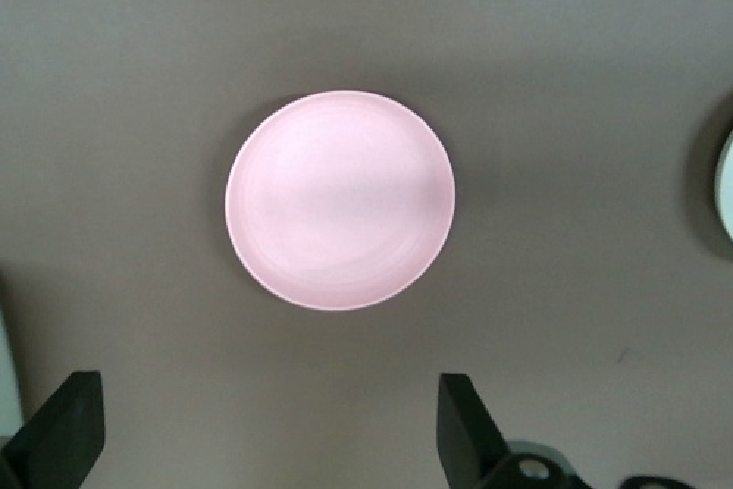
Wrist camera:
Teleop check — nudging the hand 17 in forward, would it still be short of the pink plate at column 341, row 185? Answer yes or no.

No.

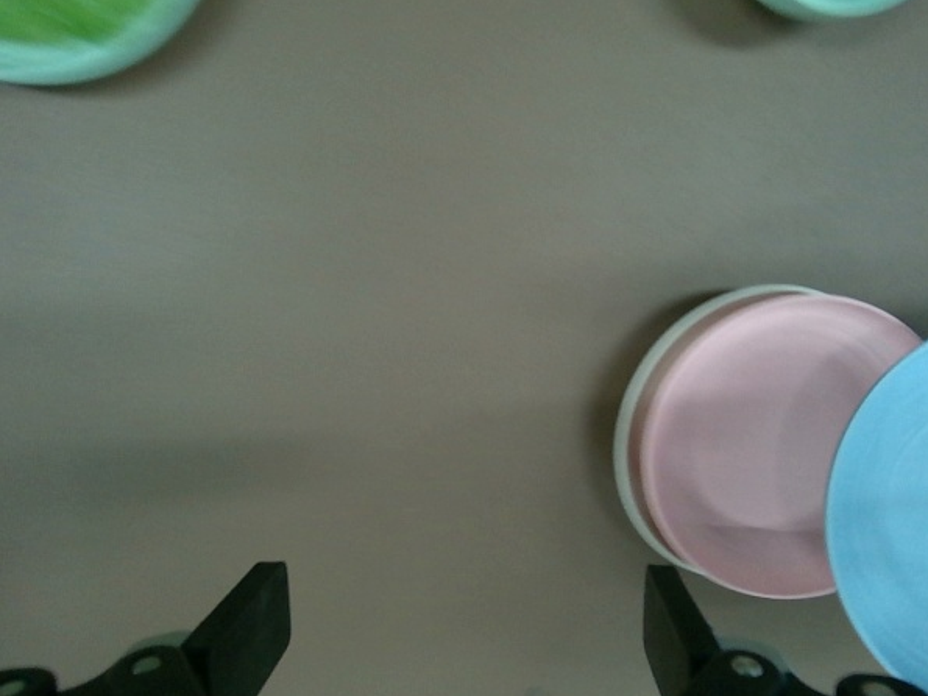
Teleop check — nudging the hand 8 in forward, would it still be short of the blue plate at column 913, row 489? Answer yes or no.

No.

